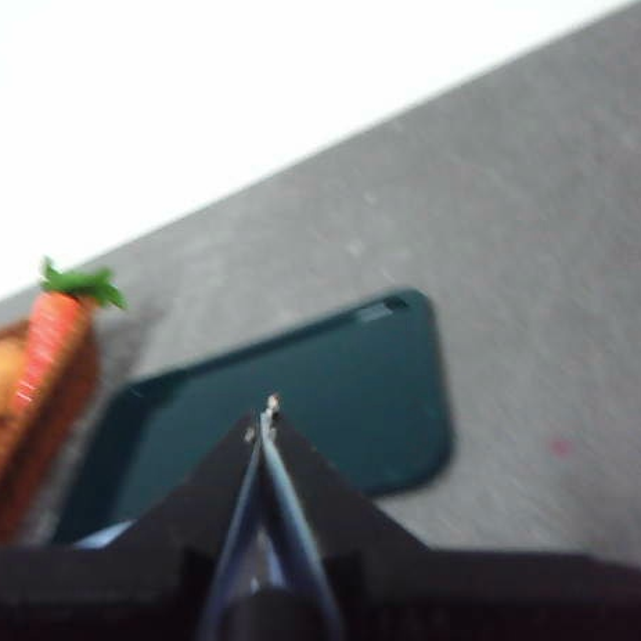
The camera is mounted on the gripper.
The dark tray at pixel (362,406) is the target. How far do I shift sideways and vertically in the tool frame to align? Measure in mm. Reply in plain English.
Move the gripper 58 mm right and 113 mm down.
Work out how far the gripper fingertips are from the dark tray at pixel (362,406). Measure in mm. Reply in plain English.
About 247 mm.
